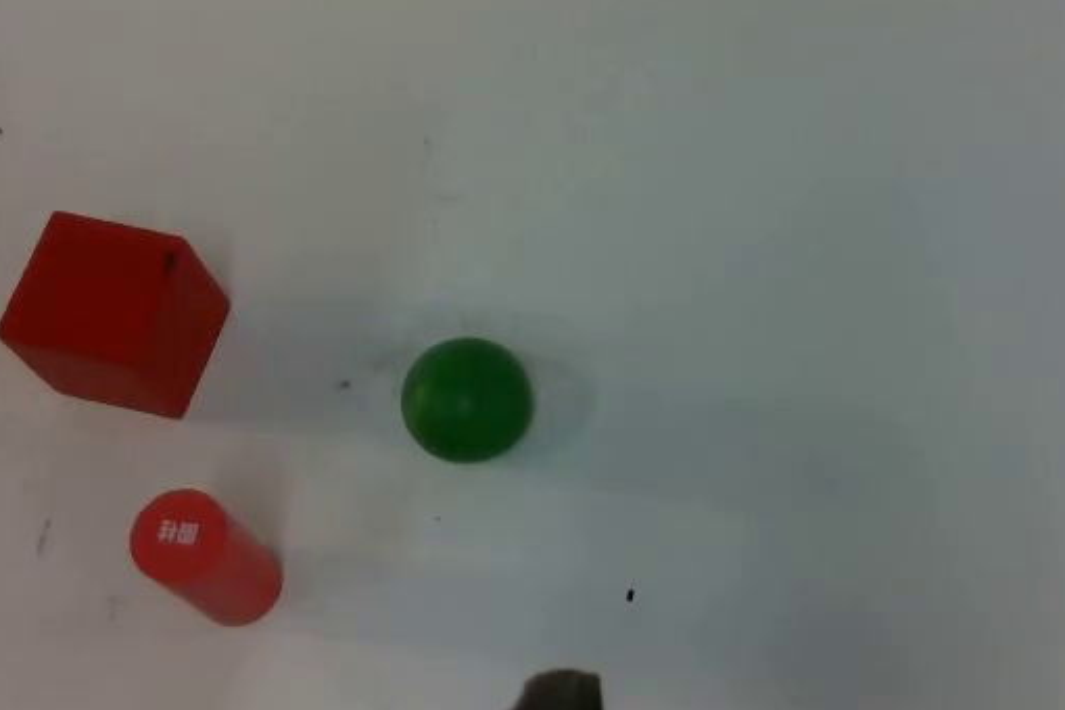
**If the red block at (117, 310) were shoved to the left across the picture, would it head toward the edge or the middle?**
the edge

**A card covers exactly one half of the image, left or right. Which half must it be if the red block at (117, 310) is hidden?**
left

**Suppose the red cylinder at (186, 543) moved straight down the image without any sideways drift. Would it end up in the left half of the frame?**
yes

